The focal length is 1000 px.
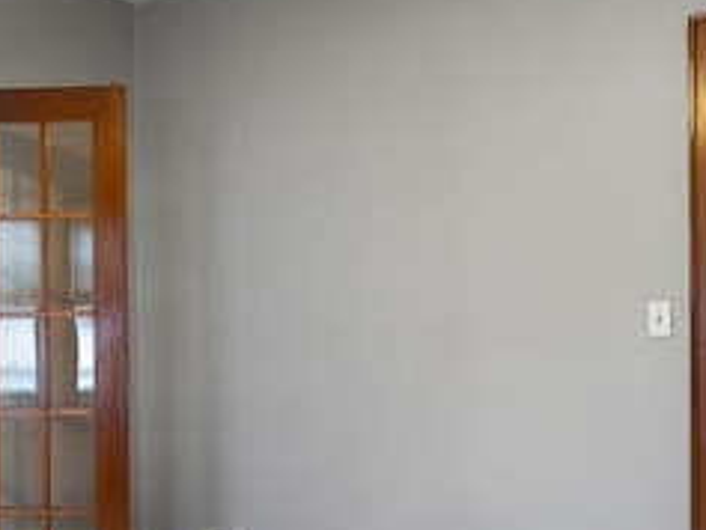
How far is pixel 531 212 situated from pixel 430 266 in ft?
1.33

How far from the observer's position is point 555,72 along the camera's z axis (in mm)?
3666

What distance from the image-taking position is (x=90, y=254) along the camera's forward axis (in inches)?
137

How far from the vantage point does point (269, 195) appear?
4.17 meters

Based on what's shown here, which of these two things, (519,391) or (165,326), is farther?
(165,326)

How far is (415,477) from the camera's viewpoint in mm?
3787

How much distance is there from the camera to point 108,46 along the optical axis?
4.38 metres

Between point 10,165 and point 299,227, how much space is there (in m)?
1.19

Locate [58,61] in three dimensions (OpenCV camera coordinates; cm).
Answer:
(-122, -85, 408)

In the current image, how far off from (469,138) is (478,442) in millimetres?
1087

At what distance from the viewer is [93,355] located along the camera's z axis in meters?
3.46

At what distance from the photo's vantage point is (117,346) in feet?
11.3

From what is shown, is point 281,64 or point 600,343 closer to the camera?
point 600,343

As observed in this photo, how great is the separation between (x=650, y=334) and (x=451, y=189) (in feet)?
2.80

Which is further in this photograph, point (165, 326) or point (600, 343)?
point (165, 326)

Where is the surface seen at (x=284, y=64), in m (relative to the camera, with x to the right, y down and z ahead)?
(-0.30, -0.81, 4.18)

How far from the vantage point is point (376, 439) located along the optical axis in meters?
3.87

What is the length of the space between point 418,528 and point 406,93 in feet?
5.31

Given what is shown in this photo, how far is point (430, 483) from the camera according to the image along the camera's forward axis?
12.3ft

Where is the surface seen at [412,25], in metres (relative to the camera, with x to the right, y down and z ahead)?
(0.19, -0.88, 3.92)

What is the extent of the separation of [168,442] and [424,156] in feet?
5.44
